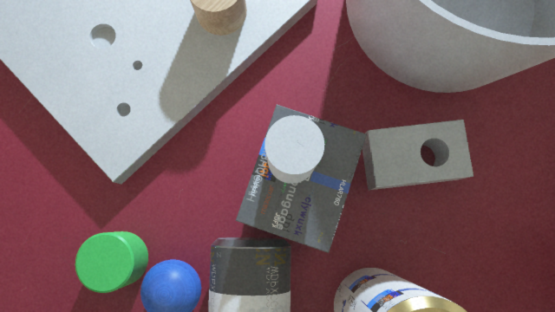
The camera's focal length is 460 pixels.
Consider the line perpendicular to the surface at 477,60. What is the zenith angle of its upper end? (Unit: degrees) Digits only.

84

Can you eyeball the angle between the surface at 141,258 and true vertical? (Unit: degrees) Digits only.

0

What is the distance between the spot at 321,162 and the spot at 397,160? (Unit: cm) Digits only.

6.9

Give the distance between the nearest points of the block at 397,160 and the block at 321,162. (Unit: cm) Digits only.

1.0

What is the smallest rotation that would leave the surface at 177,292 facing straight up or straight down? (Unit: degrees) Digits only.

24

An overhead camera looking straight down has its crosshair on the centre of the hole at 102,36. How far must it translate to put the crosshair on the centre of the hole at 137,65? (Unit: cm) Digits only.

3.5

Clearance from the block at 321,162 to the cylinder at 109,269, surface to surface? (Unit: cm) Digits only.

7.3

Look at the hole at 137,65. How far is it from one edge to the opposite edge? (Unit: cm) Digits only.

0.7

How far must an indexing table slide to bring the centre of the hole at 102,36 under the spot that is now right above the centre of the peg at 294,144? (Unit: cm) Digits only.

16.9

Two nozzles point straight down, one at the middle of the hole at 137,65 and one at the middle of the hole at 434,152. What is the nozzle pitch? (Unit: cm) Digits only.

21.9

